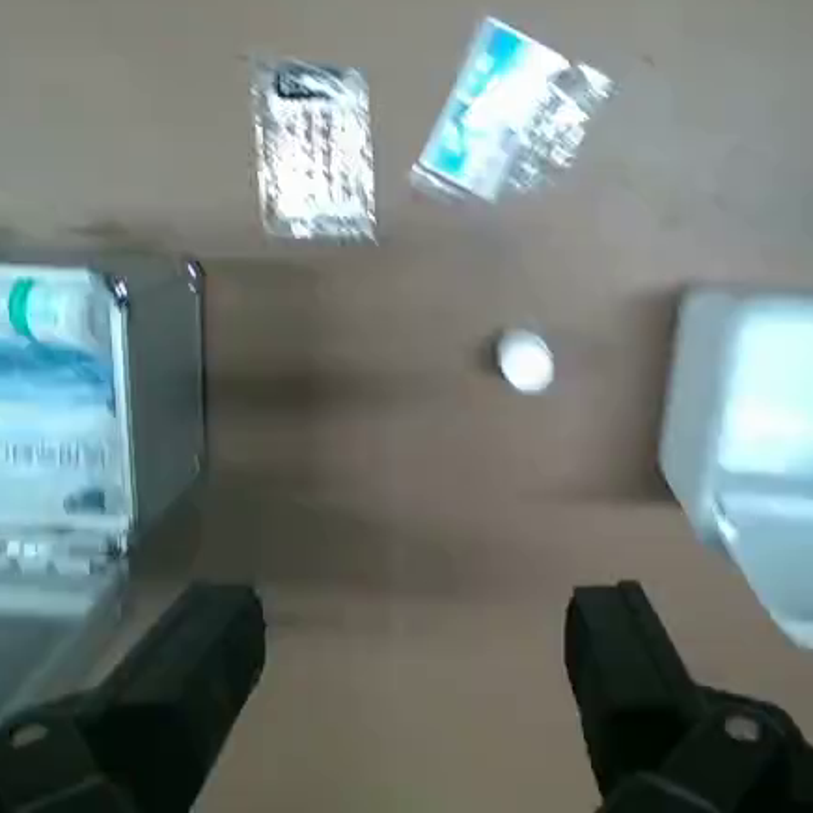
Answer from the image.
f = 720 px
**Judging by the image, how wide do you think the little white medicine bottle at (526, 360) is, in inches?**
Something like 1.4in.

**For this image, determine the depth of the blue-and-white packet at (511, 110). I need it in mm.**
Its depth is about 474mm.

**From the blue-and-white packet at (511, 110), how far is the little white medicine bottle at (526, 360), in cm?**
It comes to 16.6cm.

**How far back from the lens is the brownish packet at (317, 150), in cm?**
Its depth is about 48.2cm.

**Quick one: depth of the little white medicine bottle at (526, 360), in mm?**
Somewhere near 455mm.

